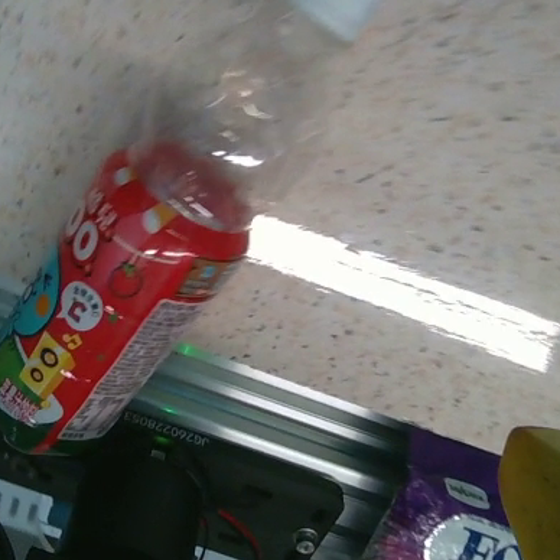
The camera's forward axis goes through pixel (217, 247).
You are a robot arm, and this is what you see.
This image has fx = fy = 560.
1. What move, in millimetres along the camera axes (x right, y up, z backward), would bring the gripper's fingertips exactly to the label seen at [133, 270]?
[-28, 27, -86]
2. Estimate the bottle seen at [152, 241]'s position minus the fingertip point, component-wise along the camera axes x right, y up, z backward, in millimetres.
[-22, 36, -82]
